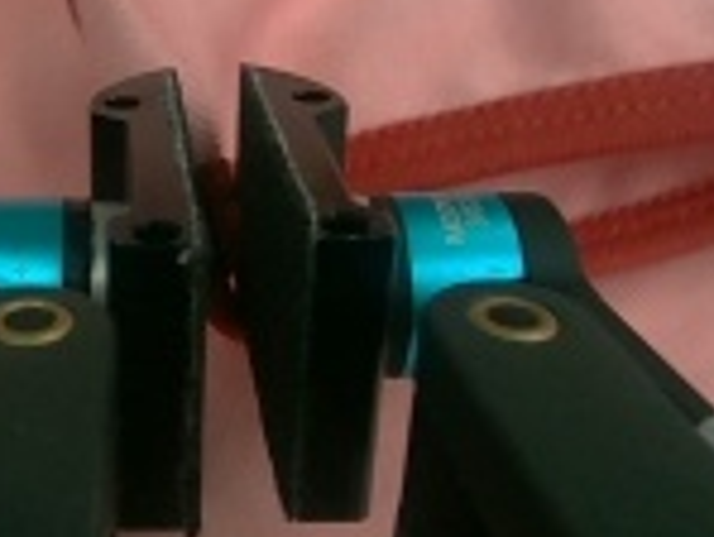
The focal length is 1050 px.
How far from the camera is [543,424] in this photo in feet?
0.219

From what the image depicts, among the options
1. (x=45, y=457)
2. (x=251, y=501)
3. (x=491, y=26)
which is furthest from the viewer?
(x=491, y=26)

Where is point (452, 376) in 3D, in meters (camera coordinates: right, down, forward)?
(0.006, 0.007, 0.072)

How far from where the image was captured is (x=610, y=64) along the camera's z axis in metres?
0.130

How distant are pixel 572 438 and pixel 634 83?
0.077 meters

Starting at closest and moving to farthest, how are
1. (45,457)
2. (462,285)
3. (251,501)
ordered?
(45,457) < (462,285) < (251,501)

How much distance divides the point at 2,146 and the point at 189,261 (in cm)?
6.7

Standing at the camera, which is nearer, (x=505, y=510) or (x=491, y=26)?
(x=505, y=510)

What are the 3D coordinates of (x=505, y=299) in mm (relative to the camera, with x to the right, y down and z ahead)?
(10, 2, 79)

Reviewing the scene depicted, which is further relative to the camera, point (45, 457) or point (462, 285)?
point (462, 285)

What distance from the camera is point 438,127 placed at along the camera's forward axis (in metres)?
0.121

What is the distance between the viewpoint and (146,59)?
0.120 metres

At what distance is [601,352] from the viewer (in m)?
0.075

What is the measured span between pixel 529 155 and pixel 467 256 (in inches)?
1.50

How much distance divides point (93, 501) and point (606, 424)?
0.031 meters

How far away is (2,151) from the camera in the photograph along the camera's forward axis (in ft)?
0.435

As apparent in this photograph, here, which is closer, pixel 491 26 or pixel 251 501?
pixel 251 501

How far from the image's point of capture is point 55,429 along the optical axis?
6.0 centimetres

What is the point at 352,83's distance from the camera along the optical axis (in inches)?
5.17

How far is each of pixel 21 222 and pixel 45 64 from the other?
6.4 cm

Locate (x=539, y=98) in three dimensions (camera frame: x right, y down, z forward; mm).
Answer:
(19, -19, 121)

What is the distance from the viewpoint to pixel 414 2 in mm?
141
